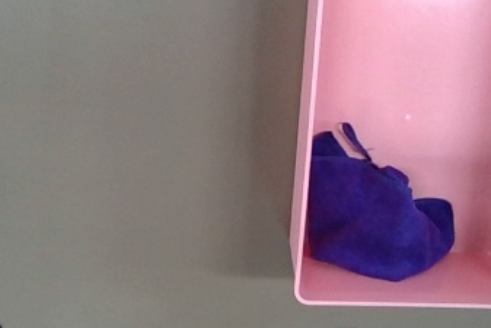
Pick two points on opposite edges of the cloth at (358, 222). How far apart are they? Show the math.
True size ≈ 12.0 cm
Opposite edges: (327, 263), (399, 171)
Size in pixels = √((399 − 327)² + (263 − 171)²) = 117 px
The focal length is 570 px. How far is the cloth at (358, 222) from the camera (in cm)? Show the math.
Distance from the camera = focal length × true size / size in pixels = 570 × 12.0 / 117 = 58.5 cm
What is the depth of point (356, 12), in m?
0.559
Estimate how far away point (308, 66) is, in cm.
52.8
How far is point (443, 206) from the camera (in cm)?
60.4
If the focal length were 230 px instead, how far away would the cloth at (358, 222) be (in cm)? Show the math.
Distance from the camera = focal length × true size / size in pixels = 230 × 12.0 / 117 = 23.6 cm
